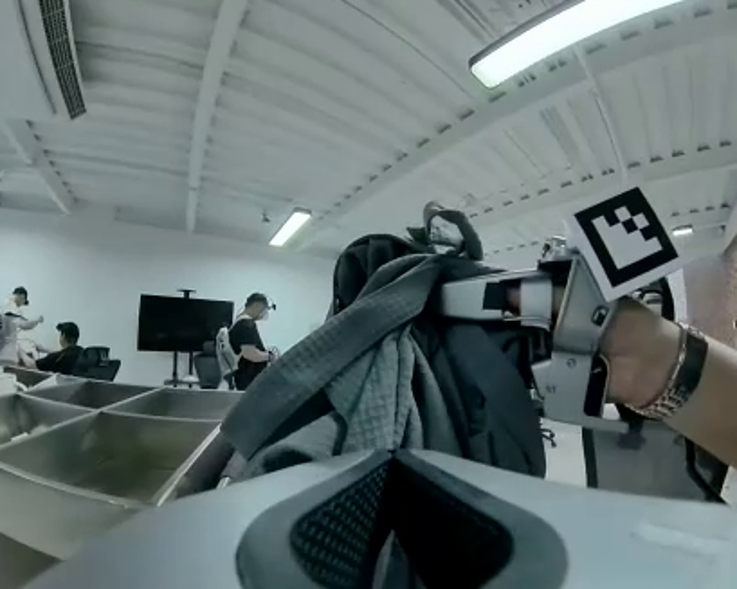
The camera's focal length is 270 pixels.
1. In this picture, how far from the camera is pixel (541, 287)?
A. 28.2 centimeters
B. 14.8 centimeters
B
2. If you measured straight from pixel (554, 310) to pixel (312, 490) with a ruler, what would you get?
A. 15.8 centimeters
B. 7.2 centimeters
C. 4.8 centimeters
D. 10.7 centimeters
A
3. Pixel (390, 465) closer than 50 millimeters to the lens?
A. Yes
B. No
B
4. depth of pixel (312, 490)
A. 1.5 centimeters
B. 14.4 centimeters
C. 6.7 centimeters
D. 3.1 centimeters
C
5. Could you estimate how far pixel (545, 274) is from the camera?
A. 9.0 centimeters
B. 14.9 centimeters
B
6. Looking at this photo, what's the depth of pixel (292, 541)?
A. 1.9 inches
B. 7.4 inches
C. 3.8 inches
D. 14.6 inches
A
